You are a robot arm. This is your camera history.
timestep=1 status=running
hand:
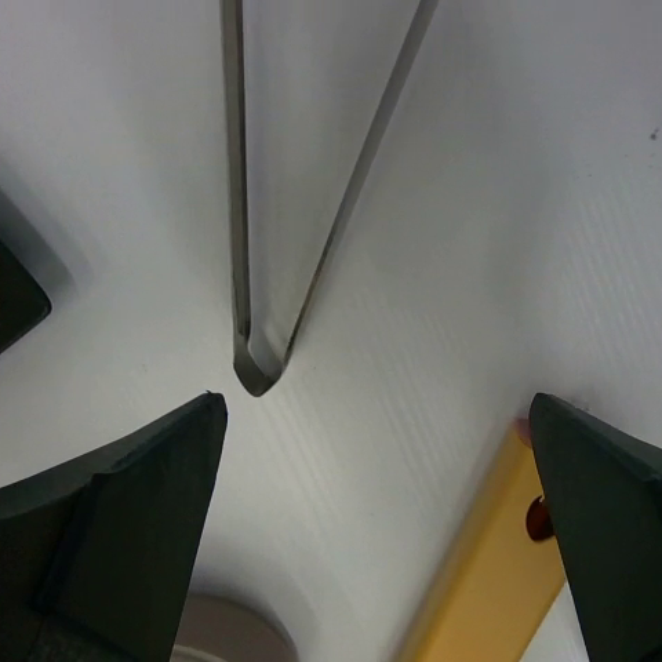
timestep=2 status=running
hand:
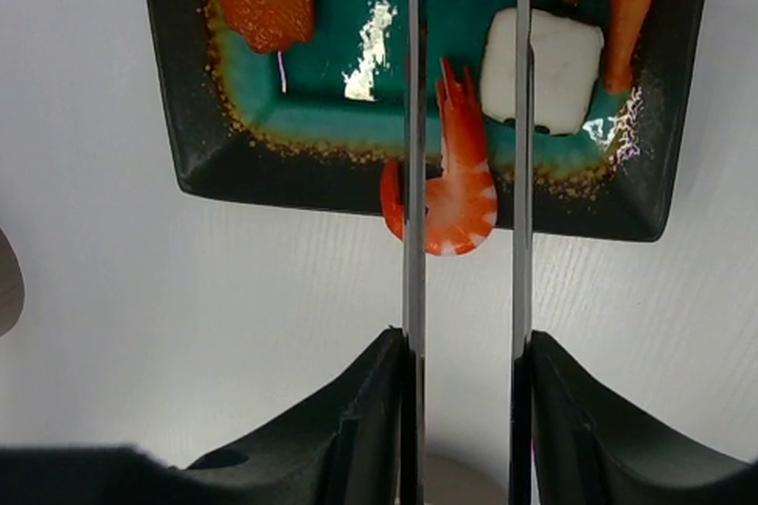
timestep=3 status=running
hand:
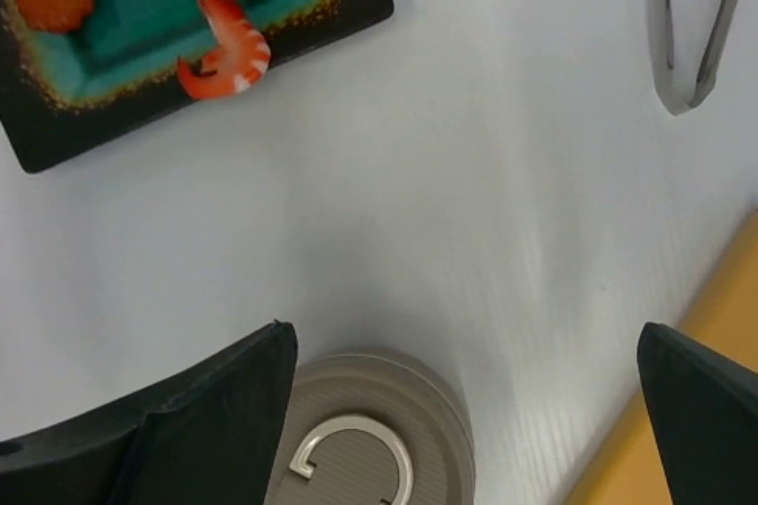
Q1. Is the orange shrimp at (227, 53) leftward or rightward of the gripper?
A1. left

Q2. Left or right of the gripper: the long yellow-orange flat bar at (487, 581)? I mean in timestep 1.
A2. right

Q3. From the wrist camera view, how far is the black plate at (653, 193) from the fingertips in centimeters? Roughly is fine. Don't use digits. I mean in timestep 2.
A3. twelve centimetres

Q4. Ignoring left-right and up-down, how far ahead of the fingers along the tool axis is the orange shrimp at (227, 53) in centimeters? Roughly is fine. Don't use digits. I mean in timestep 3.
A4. nineteen centimetres

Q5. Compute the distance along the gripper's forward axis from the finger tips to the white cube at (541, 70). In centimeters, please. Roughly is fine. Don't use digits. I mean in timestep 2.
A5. ten centimetres

